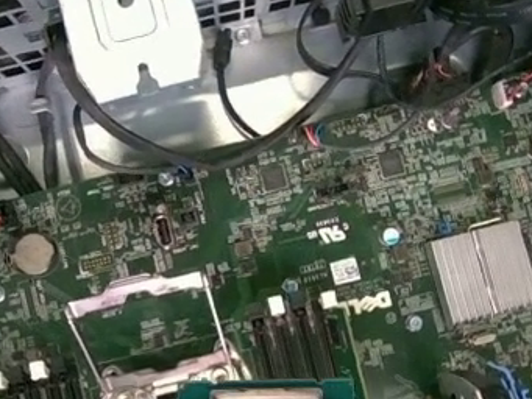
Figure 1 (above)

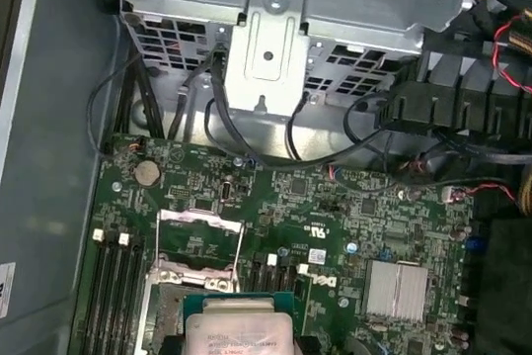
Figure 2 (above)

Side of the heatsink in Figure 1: right.
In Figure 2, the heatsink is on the right.
